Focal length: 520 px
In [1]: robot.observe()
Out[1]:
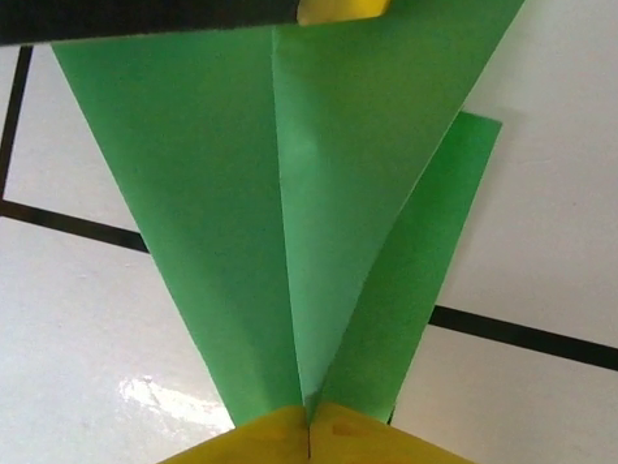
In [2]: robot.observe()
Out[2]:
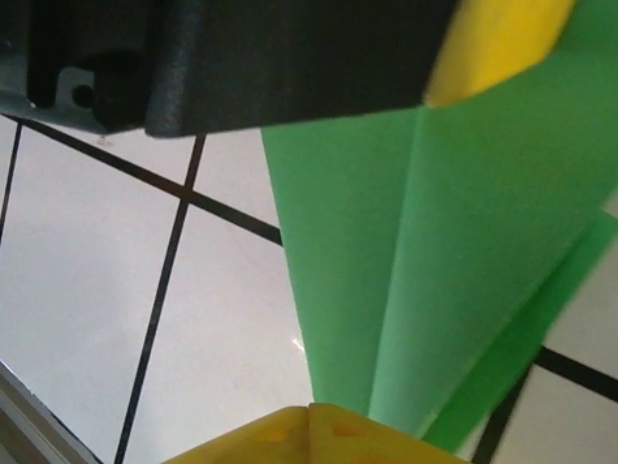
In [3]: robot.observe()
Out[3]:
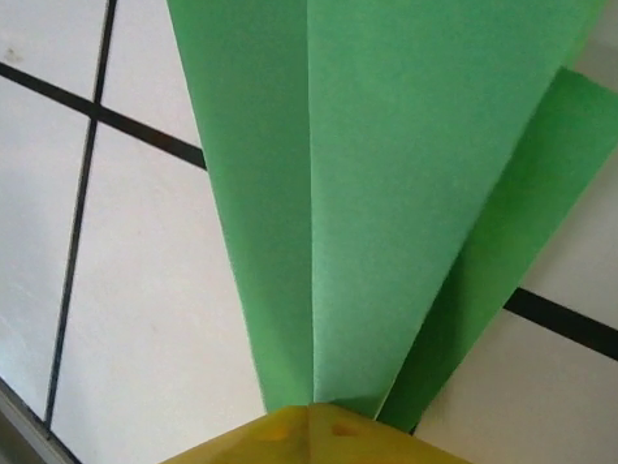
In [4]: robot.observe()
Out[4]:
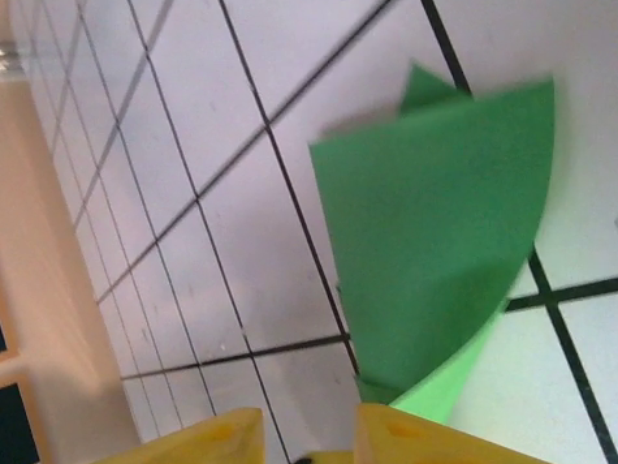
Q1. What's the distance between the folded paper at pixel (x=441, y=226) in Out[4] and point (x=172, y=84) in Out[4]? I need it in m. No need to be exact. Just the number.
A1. 0.21

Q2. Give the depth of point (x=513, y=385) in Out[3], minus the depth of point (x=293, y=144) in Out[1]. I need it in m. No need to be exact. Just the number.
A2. -0.02

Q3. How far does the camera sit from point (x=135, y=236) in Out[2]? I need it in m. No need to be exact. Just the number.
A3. 0.16

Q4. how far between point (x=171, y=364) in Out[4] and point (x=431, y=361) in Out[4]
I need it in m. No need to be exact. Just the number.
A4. 0.32

